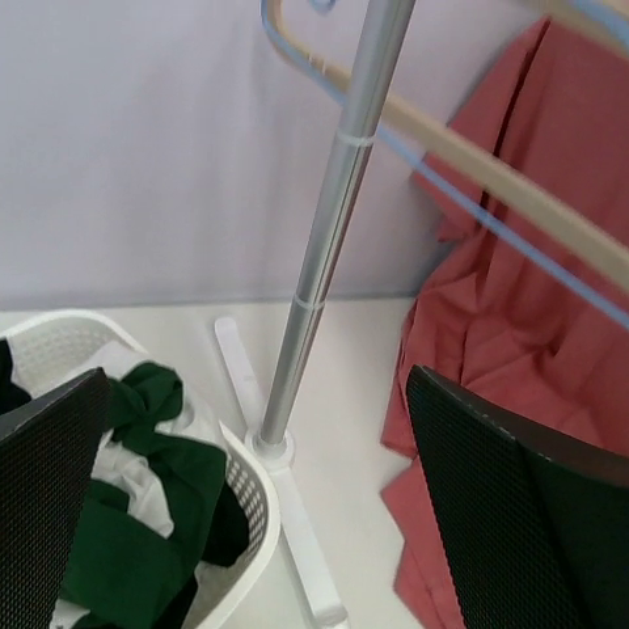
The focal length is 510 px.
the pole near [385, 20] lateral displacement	right: 58 millimetres
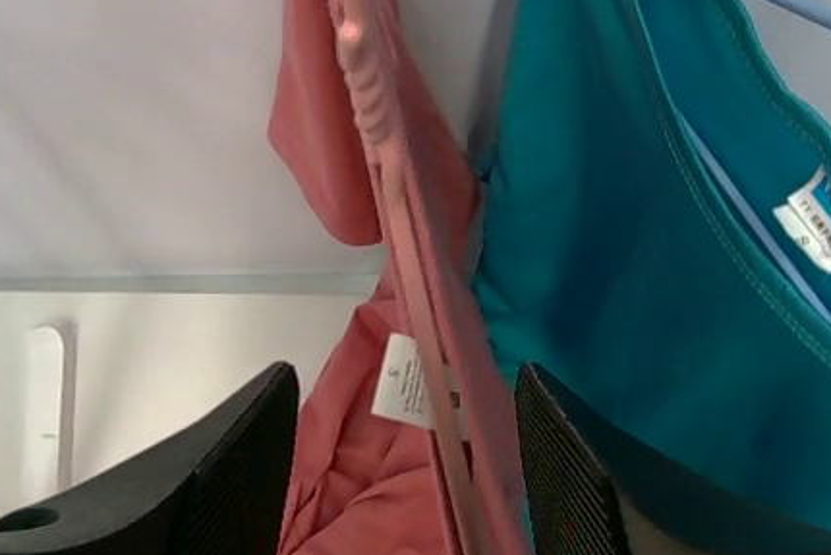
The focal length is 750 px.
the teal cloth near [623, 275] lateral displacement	right: 105 millimetres
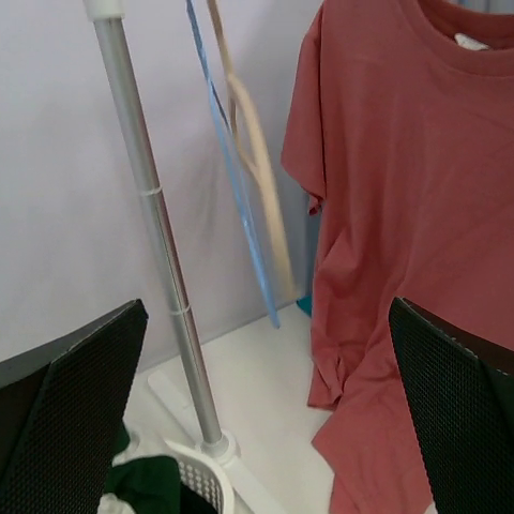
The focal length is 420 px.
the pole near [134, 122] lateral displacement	left: 101 millimetres
